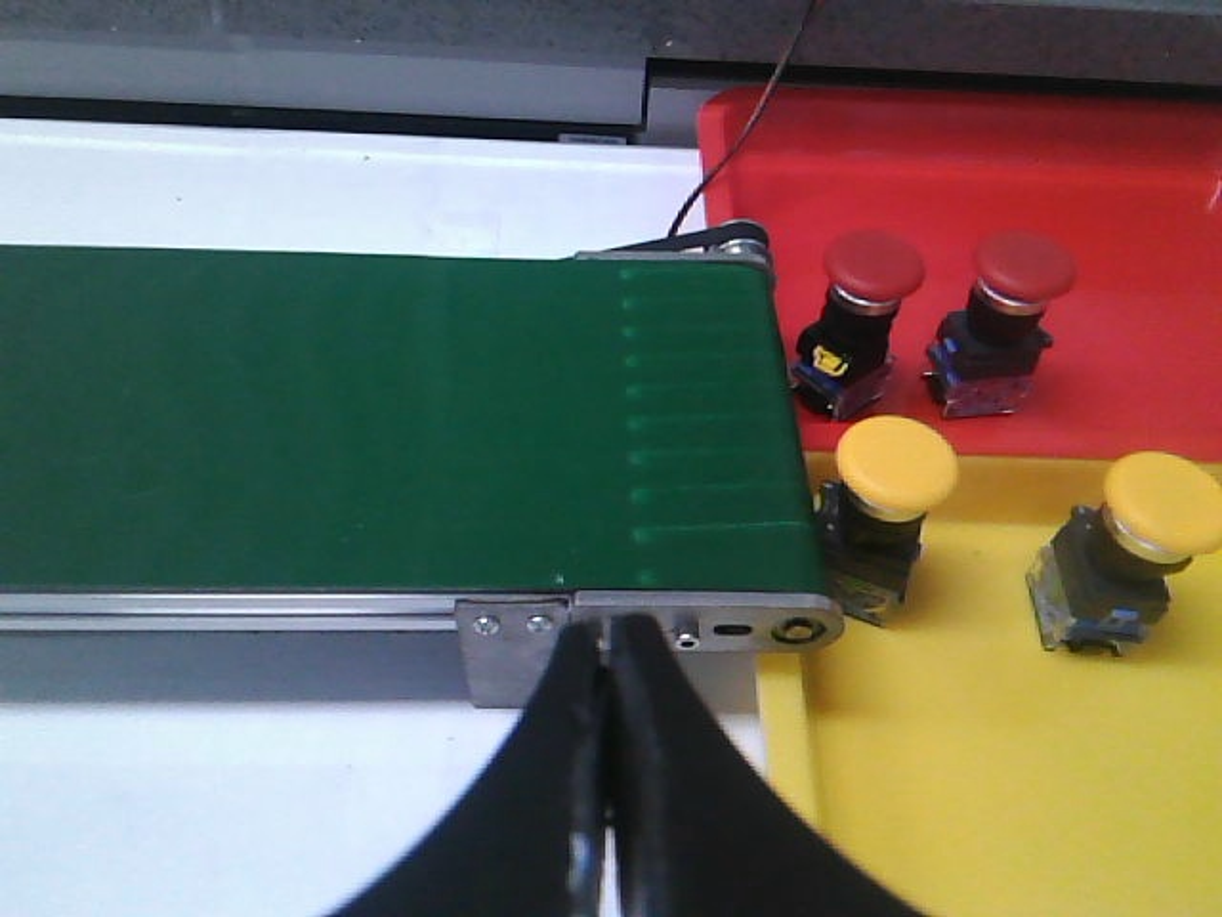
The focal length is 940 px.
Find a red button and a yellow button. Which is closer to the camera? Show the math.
Red button: pixel (871, 266), depth ~ 35.5 cm
Yellow button: pixel (898, 463), depth ~ 29.6 cm
Depths: 29.6 < 35.5
Closer: yellow button
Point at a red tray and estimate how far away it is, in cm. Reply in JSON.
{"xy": [1117, 176], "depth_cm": 52.9}
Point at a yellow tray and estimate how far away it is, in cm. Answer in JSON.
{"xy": [999, 774], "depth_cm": 31.1}
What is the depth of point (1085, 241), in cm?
49.6
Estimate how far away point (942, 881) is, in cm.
28.9
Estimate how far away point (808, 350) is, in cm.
38.8
